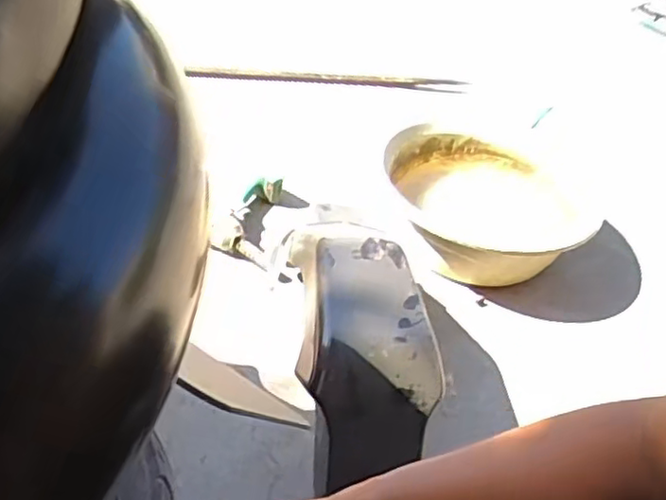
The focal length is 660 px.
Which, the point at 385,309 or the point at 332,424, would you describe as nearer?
the point at 332,424

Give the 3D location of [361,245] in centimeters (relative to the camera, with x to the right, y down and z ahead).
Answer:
(3.5, -0.5, 80.6)

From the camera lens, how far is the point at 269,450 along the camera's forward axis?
31.72 inches

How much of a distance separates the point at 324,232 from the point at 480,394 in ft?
1.009

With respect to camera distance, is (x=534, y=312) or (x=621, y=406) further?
(x=534, y=312)

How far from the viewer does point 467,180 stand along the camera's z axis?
3.928 ft

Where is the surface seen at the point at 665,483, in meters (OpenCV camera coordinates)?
(0.218, 0.153, 0.432)

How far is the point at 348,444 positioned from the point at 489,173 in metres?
0.700

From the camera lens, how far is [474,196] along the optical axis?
115.9 cm

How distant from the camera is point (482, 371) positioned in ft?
3.026

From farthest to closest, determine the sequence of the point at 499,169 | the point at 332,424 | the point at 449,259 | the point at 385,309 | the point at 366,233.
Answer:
the point at 499,169 > the point at 449,259 > the point at 366,233 > the point at 385,309 > the point at 332,424

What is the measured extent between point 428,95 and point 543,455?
4.138ft

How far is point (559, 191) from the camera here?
1133 mm

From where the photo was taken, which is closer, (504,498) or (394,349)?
(504,498)

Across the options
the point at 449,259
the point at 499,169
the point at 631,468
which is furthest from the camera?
the point at 499,169

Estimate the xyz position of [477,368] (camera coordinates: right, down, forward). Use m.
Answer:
(0.203, 0.167, 0.926)

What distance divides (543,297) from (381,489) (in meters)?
0.679

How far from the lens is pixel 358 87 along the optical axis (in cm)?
155.8

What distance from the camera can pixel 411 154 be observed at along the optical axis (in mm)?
1195

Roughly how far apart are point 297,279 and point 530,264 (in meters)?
0.359

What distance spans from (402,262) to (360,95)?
0.886m

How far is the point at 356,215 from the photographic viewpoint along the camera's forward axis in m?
0.958

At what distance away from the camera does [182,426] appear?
32.58 inches
